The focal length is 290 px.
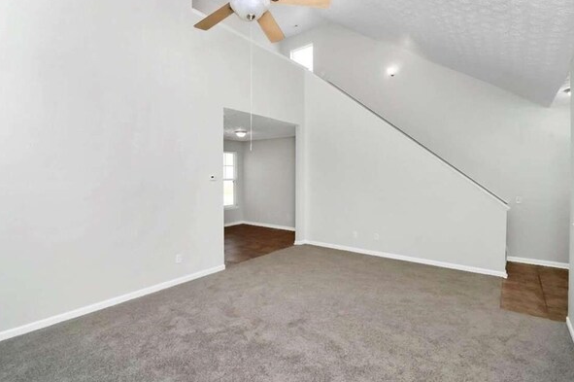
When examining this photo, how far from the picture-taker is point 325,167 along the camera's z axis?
5.91m

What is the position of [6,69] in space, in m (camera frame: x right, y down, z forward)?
(-2.43, -1.05, 2.51)

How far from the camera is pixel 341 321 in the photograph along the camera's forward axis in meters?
2.91

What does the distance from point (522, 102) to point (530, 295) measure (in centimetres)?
323

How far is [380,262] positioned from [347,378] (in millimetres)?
3019

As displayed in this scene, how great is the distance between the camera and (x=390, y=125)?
5151mm

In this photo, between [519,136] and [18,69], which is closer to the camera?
[18,69]

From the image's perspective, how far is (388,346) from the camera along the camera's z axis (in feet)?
8.12

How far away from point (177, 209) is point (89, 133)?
1.32m

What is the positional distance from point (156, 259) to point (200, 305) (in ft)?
2.92

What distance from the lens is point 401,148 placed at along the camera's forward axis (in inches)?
199

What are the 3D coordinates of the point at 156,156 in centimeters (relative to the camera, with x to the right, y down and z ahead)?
(-160, -42, 359)

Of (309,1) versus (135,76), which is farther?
(135,76)

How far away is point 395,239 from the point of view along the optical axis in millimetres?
5152

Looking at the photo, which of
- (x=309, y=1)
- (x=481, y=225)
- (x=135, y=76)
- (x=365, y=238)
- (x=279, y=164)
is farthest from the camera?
(x=279, y=164)

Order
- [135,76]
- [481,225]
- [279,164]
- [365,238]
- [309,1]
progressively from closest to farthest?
[309,1]
[135,76]
[481,225]
[365,238]
[279,164]

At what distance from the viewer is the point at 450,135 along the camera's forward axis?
18.5ft

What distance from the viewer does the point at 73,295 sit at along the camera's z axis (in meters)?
2.96

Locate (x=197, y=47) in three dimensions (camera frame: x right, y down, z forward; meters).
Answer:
(-1.24, -1.99, 4.00)

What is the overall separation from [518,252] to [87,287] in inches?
256

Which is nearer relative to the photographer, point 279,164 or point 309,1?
point 309,1

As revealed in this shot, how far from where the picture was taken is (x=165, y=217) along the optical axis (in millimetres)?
3713

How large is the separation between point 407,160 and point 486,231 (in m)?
1.57
